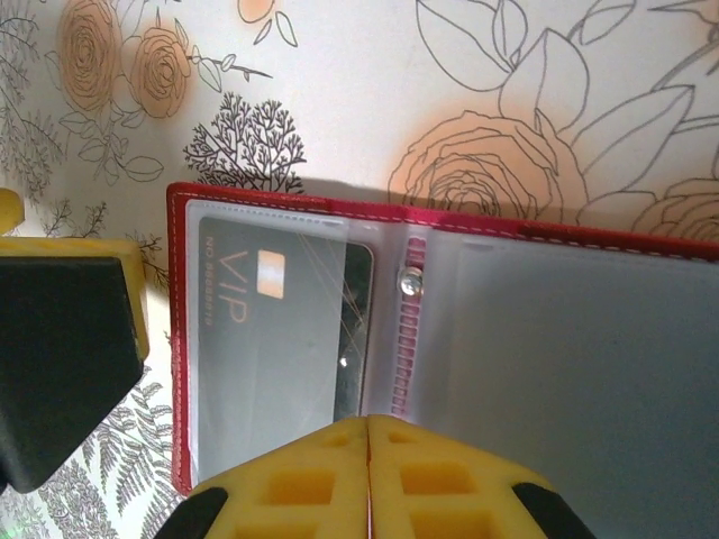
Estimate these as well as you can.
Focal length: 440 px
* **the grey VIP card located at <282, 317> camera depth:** 5 inches
